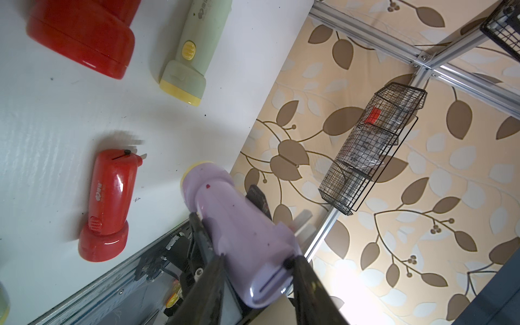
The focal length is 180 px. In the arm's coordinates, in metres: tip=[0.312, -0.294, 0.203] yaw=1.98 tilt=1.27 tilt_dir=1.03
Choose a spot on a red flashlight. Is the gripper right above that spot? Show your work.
Red flashlight: pixel (103, 235)
Going straight down, the gripper lands at: (1, 104)
Offset right in the picture ≈ -0.084 m, after correcting for the viewing angle (in raw pixels, the point is right of the landing spot)
Offset up in the picture ≈ -0.110 m
Picture right, in the arm's axes = (cos(yaw), sin(yaw)) = (cos(1.98), sin(1.98)) = (-0.398, 0.917)
Picture up, in the arm's axes = (-sin(yaw), cos(yaw)) = (-0.917, -0.398)
Move = offset right × picture right + offset up × picture up = -0.084 × (-0.398, 0.917) + (-0.110) × (-0.917, -0.398) = (0.134, -0.033) m
Target = tip + move = (0.312, -0.294) + (0.134, -0.033) = (0.446, -0.327) m
Distance to move = √(0.134² + (-0.033)²) = 0.138 m
Lined up (within 0.02 m)? 0.138 ≥ 0.02, so no
